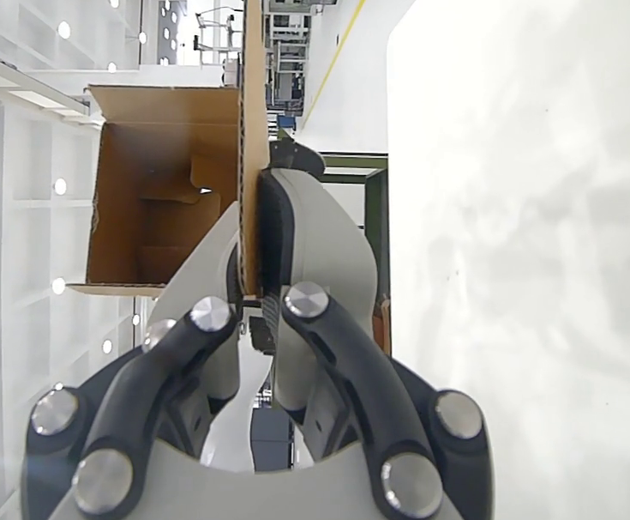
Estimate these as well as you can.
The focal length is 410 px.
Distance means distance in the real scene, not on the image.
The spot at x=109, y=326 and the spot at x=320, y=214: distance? Approx. 640.9 centimeters
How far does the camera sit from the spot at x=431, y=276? Approx. 50.0 centimeters
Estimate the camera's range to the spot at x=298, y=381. Approx. 9.1 centimeters
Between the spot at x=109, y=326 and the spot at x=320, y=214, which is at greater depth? The spot at x=109, y=326
